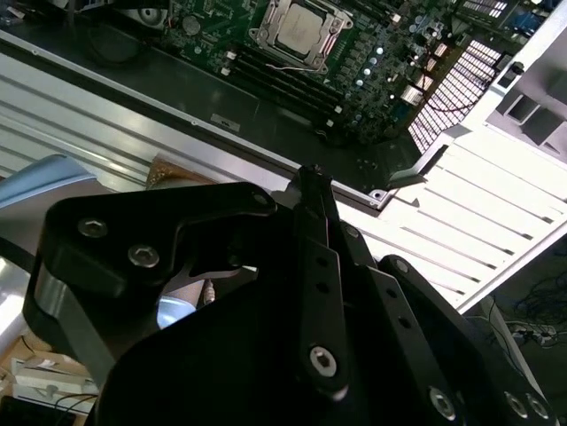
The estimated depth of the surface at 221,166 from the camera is 54.1cm.
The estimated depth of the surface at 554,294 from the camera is 184.2cm.
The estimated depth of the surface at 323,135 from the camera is 44.8cm.
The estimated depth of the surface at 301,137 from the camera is 42.6cm.
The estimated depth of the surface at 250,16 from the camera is 39.3cm.
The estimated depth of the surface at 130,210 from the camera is 8.8cm.
